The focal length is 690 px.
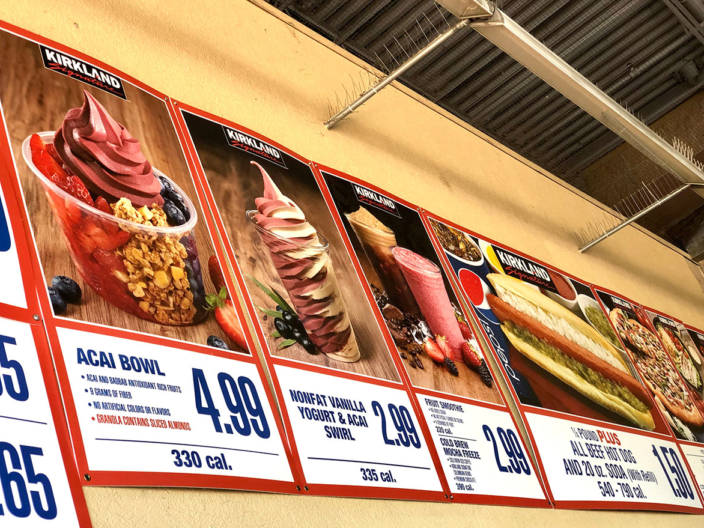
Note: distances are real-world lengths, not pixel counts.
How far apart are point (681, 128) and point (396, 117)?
162 inches

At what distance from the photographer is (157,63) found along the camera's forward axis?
273cm

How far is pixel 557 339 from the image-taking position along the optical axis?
385 centimetres

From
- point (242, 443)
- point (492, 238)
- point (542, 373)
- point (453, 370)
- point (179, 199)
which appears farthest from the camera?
point (492, 238)

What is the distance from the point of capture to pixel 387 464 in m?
2.29

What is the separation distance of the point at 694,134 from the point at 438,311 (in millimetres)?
4903

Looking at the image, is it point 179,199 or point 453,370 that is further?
point 453,370

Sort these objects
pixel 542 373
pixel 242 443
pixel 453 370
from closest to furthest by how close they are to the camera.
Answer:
1. pixel 242 443
2. pixel 453 370
3. pixel 542 373

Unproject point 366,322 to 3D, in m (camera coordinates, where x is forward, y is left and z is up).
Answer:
(2.71, -0.06, -0.23)

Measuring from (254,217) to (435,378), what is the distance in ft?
3.20

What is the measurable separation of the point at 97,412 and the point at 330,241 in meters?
1.41

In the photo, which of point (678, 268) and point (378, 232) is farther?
point (678, 268)

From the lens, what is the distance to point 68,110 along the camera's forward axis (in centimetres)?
217

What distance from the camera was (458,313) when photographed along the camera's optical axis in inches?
130

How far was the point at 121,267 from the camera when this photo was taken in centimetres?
194

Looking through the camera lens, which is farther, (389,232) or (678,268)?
(678,268)

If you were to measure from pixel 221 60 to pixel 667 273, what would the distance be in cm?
485

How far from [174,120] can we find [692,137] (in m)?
5.86

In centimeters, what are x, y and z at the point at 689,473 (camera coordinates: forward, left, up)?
(402, -196, -122)

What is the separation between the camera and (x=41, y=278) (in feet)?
5.73

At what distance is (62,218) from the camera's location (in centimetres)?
189

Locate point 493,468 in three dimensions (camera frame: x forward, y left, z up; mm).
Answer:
(2744, -561, -810)

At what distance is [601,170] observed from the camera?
6998mm
